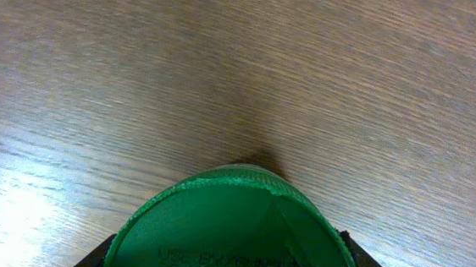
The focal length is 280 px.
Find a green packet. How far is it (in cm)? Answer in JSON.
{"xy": [229, 241], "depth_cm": 6.8}
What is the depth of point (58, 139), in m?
0.159
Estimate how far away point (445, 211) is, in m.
0.139
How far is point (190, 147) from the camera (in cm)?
15.0
